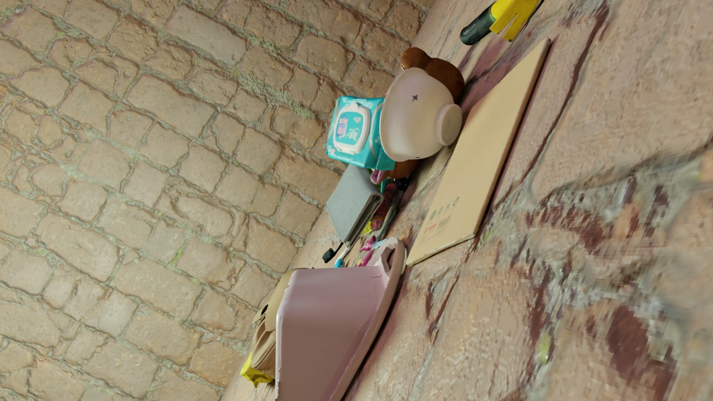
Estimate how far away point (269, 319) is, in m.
0.896
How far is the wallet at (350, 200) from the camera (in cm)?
78.8
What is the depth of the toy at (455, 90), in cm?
74.6
